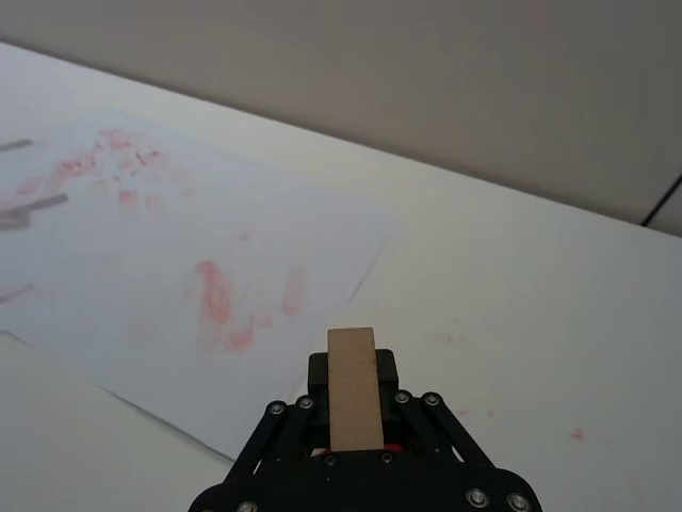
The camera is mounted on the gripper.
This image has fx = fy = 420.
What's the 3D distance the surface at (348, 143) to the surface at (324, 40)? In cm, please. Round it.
9 cm
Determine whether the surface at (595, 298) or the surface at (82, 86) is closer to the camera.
The surface at (595, 298)
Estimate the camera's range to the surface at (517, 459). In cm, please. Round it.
22 cm
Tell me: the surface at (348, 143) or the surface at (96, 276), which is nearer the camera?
The surface at (96, 276)
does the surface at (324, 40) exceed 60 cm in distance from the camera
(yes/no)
No
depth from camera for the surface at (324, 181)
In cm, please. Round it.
35 cm
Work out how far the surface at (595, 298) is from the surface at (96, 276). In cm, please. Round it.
34 cm
